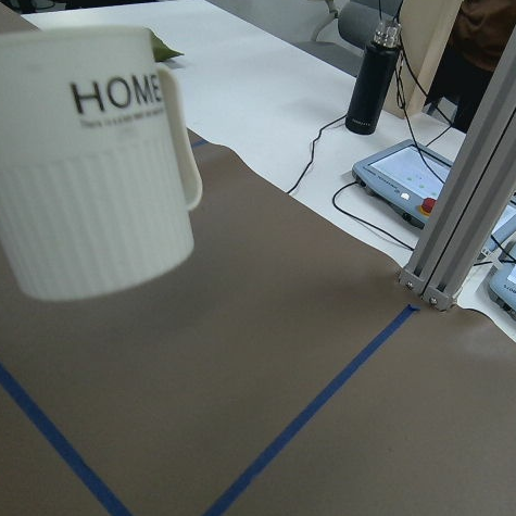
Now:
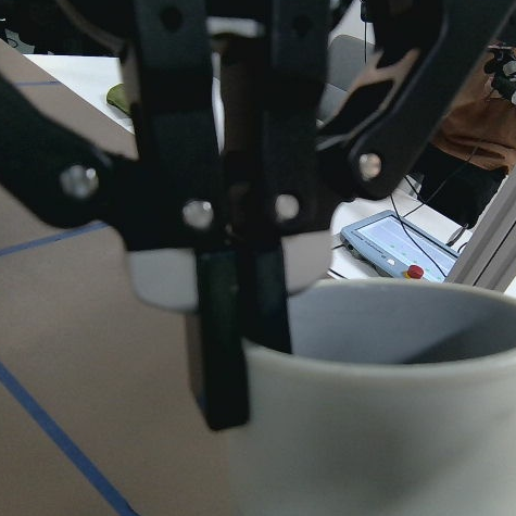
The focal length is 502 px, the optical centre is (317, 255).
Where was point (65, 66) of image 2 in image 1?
[72, 20]
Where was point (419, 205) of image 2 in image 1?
[445, 131]
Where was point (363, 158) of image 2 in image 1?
out of view
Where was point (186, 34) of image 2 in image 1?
out of view
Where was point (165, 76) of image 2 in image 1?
out of view
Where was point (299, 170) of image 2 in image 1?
out of view
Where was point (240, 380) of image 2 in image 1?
out of view
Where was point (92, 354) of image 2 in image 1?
[60, 315]
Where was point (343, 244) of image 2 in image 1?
[356, 182]
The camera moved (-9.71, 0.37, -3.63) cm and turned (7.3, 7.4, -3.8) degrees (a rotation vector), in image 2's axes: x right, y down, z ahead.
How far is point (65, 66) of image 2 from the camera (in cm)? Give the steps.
Same point in image 1: (72, 20)
Lens distortion: small
Corrected for the turn = (72, 20) rotated by (-7.3, -7.4, 3.8) degrees = (17, 63)
Shift in x = 17 − 65 = -48 px
Pixels from centre = 17 − 317 = -300 px
Depth = (focal length × move right − pixels from centre × move ahead) ÷ shift = (502 × (-9.71) − (-300) × (-3.63)) ÷ (-48) = (-4874.42 − 1089) ÷ (-48) = -5963.42 ÷ (-48) = 124.2 cm
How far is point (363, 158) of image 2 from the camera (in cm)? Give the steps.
Same point in image 1: out of view, so can't triangulate
Depth ≈ 11.3 cm
